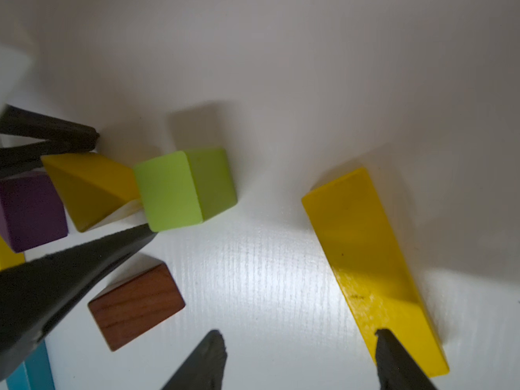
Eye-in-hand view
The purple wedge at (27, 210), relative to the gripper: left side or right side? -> left
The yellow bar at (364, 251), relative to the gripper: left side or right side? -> right
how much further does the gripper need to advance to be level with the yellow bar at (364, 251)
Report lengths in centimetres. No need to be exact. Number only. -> 3
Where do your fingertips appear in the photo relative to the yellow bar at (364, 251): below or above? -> below
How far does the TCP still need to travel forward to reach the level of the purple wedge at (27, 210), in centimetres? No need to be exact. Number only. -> 7
